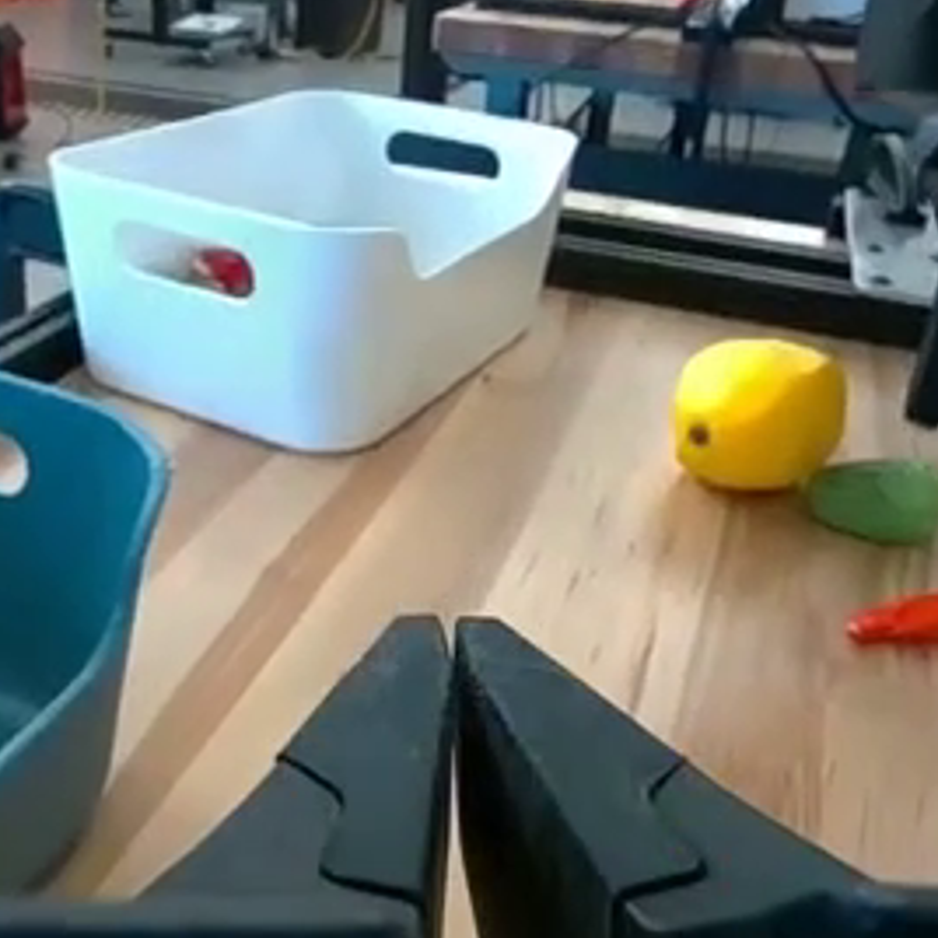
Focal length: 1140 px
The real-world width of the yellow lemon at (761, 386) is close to 6 cm.
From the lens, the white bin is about 36 cm away.
